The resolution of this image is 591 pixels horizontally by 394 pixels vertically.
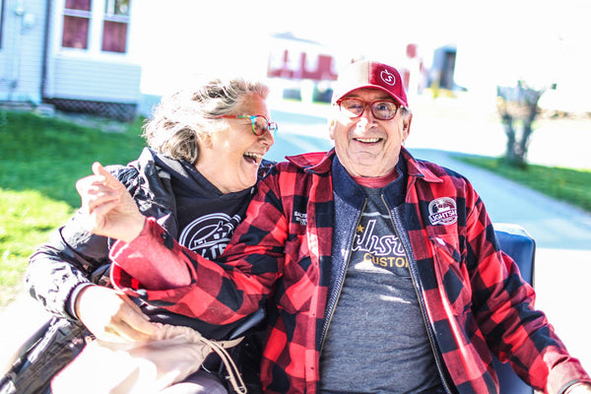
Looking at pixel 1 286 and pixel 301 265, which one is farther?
pixel 1 286

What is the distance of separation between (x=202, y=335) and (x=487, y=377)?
3.50 ft

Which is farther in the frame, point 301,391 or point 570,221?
point 570,221

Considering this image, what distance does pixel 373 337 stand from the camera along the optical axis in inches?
91.9

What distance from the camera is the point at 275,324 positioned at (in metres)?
2.45

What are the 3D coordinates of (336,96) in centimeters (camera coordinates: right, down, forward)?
(17, -41, 254)

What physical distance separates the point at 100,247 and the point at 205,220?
0.42 metres

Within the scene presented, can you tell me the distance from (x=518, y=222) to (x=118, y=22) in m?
10.3

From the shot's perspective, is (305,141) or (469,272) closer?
(469,272)

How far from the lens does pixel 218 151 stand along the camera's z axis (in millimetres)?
2553

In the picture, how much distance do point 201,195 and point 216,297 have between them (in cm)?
48

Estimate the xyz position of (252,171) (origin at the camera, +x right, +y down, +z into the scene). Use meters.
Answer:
(-0.18, -0.10, 2.55)

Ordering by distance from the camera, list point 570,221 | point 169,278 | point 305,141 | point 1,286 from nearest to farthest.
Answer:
point 169,278 → point 1,286 → point 570,221 → point 305,141

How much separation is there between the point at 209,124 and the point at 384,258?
2.91 ft

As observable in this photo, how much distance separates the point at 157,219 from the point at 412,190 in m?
1.00

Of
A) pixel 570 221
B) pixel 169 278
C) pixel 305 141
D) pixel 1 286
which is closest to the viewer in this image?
pixel 169 278

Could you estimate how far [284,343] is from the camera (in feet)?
7.87

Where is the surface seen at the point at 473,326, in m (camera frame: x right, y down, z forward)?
(0.70, 0.51, 2.46)

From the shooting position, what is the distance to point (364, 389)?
232 cm

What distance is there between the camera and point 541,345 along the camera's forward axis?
90.1 inches

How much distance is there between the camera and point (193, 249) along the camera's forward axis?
242 centimetres

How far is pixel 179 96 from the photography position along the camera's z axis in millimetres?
2629

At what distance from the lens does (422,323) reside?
7.73 ft
